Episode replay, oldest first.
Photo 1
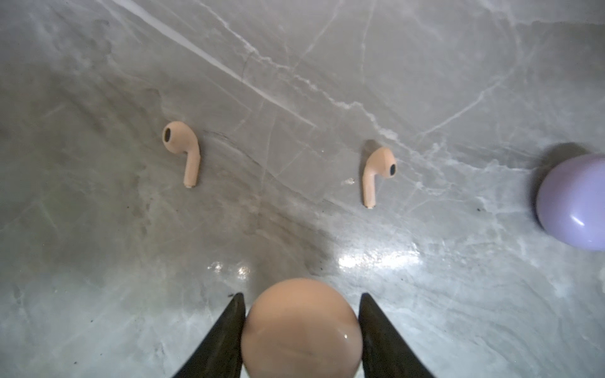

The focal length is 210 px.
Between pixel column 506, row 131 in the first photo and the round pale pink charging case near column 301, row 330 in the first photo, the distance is 6 inches.
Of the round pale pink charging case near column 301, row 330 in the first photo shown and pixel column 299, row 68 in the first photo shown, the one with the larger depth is pixel column 299, row 68 in the first photo shown.
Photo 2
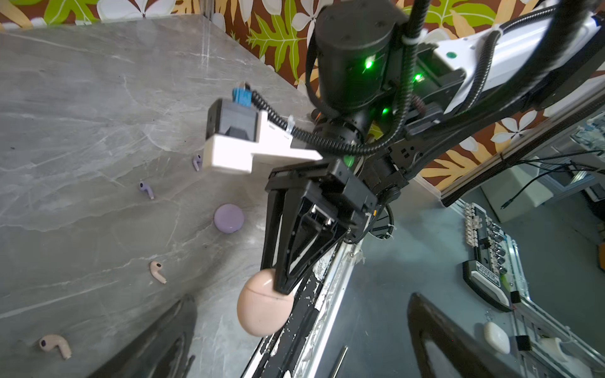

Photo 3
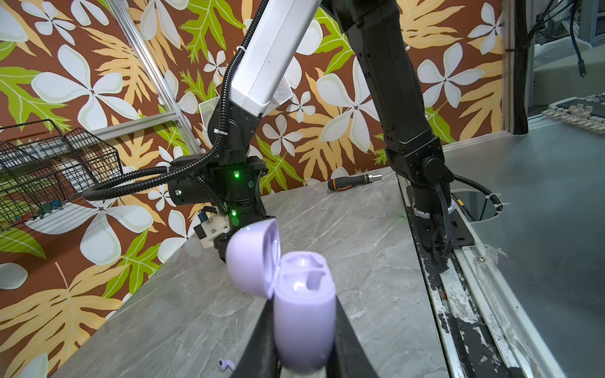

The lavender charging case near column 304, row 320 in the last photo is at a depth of 2 inches.
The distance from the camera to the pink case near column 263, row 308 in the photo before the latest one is 7 inches.
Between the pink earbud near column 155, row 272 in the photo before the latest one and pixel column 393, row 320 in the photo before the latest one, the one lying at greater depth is pixel column 393, row 320 in the photo before the latest one.
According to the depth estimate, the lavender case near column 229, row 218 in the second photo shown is 14 inches from the camera.
